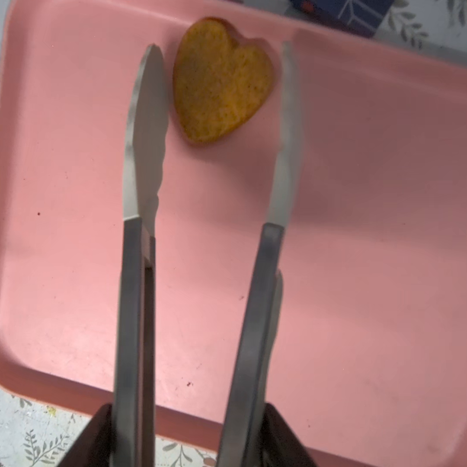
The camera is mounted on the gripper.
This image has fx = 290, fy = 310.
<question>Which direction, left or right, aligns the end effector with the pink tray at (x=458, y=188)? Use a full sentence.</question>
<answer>To center on the pink tray at (x=458, y=188), the arm must translate right.</answer>
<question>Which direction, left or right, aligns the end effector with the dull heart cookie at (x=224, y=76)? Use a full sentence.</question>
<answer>To center on the dull heart cookie at (x=224, y=76), the arm must translate right.</answer>
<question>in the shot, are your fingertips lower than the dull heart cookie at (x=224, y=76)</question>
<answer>Yes.</answer>
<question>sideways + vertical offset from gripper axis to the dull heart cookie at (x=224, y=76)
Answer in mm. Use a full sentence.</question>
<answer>The in-plane displacement from the gripper axis to the dull heart cookie at (x=224, y=76) amounts to 15 mm to the right and 97 mm up.</answer>
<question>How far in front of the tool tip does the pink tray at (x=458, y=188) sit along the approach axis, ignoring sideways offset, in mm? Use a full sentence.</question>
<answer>Looking down the gripper's axis, the fingertips are behind the pink tray at (x=458, y=188) by 91 mm.</answer>
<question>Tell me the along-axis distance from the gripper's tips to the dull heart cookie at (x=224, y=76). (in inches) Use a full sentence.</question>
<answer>To be level with the dull heart cookie at (x=224, y=76), the gripper must still advance 4.0 in.</answer>
